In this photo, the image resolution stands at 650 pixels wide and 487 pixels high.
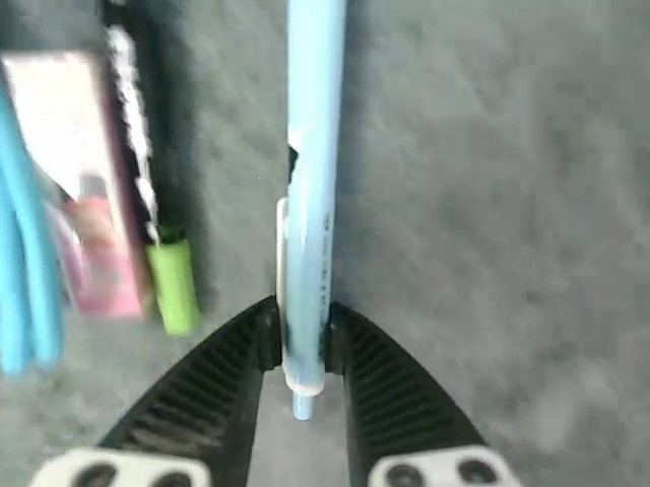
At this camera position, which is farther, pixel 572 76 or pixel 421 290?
pixel 421 290

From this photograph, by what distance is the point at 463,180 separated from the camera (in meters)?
0.111

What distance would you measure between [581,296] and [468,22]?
3.02 inches

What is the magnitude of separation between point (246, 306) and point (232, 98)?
54 millimetres

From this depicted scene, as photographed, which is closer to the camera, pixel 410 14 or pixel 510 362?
pixel 410 14

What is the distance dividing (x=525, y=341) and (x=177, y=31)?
0.117 meters

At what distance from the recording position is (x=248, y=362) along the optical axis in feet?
0.334

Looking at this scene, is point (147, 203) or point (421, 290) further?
point (421, 290)

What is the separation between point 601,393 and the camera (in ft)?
0.446

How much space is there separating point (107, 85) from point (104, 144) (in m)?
0.011

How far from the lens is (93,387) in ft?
0.440

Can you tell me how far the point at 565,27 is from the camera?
3.85 inches

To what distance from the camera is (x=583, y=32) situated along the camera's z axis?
98mm

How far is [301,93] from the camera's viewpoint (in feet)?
0.299

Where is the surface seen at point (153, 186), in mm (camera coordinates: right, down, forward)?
(-40, -13, 100)

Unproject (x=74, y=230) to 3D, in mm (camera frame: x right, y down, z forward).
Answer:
(-56, -3, 100)

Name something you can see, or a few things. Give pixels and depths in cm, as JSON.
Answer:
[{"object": "green-and-black pen", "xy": [137, 192], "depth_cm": 10.0}]

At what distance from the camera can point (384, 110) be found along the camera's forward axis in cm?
10.4
